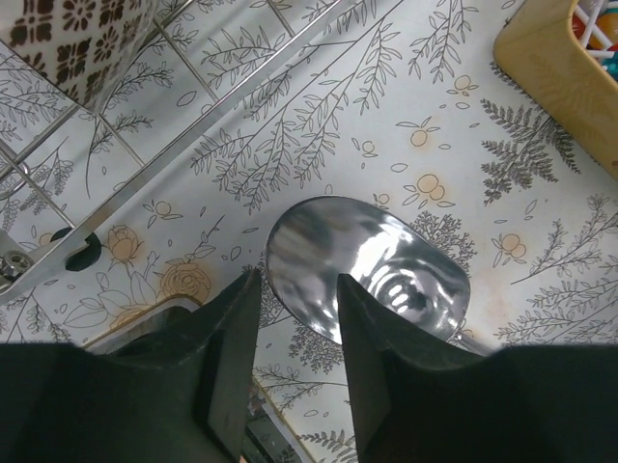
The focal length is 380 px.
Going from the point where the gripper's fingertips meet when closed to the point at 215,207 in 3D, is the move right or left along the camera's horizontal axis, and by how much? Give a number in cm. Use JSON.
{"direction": "left", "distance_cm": 4.3}

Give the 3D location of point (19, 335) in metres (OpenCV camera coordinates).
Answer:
(-0.159, 0.057, 0.211)

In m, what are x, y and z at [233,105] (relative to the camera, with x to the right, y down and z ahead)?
(-0.033, -0.063, 0.185)

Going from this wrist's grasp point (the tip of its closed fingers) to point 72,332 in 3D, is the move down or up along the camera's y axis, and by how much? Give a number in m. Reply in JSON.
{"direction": "down", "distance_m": 0.037}

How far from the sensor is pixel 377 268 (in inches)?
7.75

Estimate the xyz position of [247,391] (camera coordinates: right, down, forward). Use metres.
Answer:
(-0.017, 0.049, 0.118)

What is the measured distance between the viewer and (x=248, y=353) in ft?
0.388

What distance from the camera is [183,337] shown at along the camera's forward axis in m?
0.083

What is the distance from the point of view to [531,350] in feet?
0.107

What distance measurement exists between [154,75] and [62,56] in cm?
10.8

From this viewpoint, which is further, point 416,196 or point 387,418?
point 416,196

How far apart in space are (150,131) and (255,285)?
0.105 m

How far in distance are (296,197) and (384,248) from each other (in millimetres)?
53

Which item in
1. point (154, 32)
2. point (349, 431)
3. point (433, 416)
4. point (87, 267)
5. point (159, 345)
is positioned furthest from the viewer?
point (349, 431)

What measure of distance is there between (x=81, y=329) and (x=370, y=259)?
0.543 ft

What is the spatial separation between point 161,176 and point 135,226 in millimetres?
31

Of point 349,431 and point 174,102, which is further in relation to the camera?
point 349,431

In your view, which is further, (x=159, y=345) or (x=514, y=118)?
(x=514, y=118)

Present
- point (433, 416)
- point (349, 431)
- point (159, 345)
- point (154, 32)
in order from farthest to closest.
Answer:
point (349, 431), point (154, 32), point (159, 345), point (433, 416)

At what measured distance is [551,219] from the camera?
208 mm

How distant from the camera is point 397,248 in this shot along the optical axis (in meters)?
0.196

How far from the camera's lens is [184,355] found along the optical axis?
0.069 meters

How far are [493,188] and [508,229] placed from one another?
2.5cm

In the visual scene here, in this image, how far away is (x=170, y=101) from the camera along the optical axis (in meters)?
0.184

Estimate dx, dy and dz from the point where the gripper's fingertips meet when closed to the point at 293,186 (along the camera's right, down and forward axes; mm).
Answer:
(-3, -43, 48)

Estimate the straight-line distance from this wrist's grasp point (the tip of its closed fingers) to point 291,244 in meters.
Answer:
0.053

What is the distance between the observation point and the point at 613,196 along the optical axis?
0.206 meters
